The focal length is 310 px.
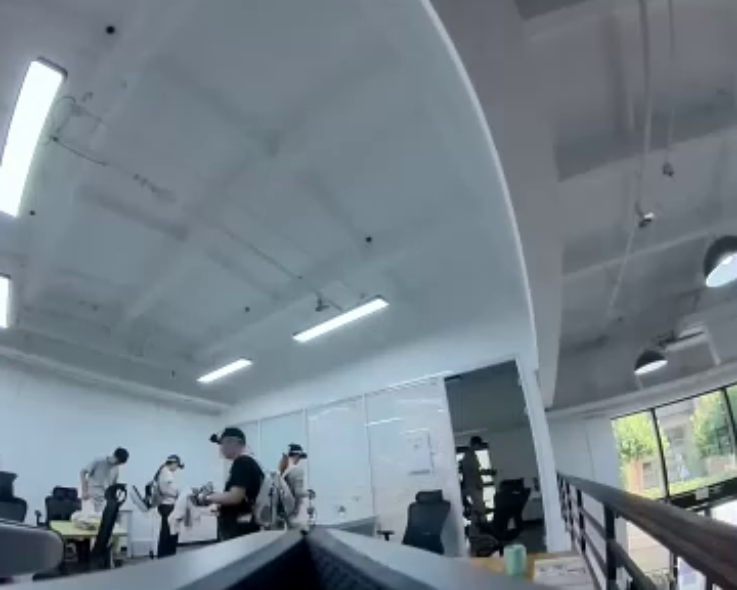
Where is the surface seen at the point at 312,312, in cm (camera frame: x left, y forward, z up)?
(80.1, 439.5, -23.4)

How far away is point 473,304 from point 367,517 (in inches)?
118.69

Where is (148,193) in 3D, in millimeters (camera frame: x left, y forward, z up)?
(2072, 2594, 1118)

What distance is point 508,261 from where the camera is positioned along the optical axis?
404.8cm

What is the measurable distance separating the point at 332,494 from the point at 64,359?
4.75 metres

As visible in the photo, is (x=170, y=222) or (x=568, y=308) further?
(x=568, y=308)

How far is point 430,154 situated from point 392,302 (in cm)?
223.4

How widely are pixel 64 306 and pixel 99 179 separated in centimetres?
266.4

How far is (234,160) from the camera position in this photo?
2613 mm

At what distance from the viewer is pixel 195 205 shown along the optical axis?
2.86m

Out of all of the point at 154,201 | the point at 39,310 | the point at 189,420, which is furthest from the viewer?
the point at 189,420

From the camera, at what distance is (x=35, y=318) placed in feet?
10.37

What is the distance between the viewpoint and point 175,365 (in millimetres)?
4758

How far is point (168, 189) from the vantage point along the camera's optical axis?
8.657 ft

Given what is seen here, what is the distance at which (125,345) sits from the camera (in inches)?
167.00

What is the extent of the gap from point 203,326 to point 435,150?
4072 mm

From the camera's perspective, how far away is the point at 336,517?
302.9cm

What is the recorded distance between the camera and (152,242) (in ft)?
10.07

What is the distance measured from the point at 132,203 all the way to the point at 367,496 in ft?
14.33

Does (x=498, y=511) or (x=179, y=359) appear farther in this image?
(x=179, y=359)

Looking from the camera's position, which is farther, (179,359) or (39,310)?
(179,359)

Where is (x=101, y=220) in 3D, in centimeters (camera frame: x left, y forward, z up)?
(277.2, 262.7, 99.0)

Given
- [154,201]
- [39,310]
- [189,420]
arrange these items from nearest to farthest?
[154,201] → [39,310] → [189,420]
